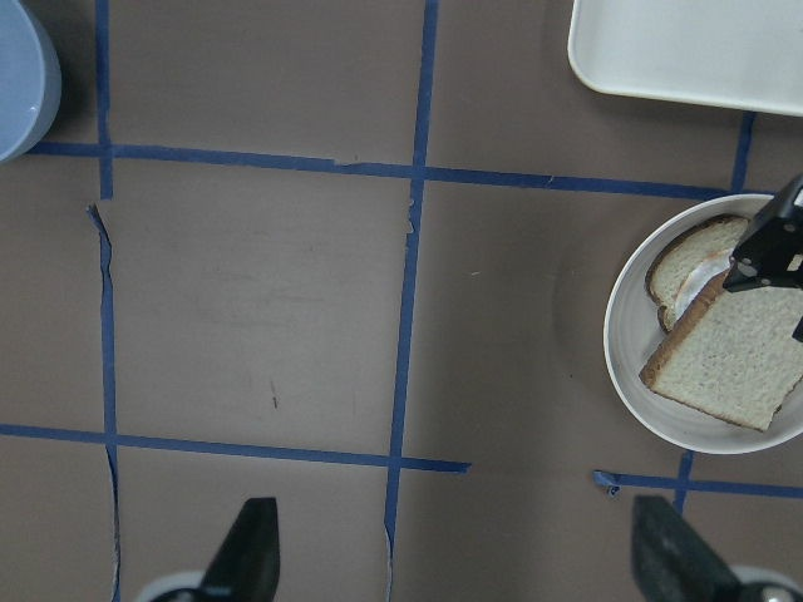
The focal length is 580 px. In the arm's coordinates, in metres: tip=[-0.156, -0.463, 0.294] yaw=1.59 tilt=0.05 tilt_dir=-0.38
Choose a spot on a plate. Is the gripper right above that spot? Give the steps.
Plate: pixel (631, 335)
Spot straight below the gripper: (430, 314)
Error right in the image ~ 0.158 m
Error up in the image ~ -0.018 m
Image right, in the arm's axes = (cos(yaw), sin(yaw)) = (cos(1.59), sin(1.59)) = (-0.019, 1.000)
Image up, in the arm's axes = (-sin(yaw), cos(yaw)) = (-1.000, -0.019)
Move = error right * image right + error up * image up = 0.158 * (-0.019, 1.000) + (-0.018) * (-1.000, -0.019) = (0.015, 0.158) m
Target = tip + move = (-0.156, -0.463) + (0.015, 0.158) = (-0.141, -0.305) m
Distance to move = sqrt(0.015**2 + 0.158**2) = 0.159 m
Lined up (within 0.02 m)? 0.159 >= 0.02, so no
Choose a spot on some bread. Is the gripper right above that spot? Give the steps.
Bread: pixel (718, 235)
Spot straight below the gripper: (430, 314)
Error right in the image ~ 0.213 m
Error up in the image ~ 0.061 m
Image right, in the arm's axes = (cos(yaw), sin(yaw)) = (cos(1.59), sin(1.59)) = (-0.019, 1.000)
Image up, in the arm's axes = (-sin(yaw), cos(yaw)) = (-1.000, -0.019)
Move = error right * image right + error up * image up = 0.213 * (-0.019, 1.000) + 0.061 * (-1.000, -0.019) = (-0.065, 0.212) m
Target = tip + move = (-0.156, -0.463) + (-0.065, 0.212) = (-0.221, -0.251) m
Distance to move = sqrt((-0.065)**2 + 0.212**2) = 0.222 m
Lined up (within 0.02 m)? 0.222 >= 0.02, so no
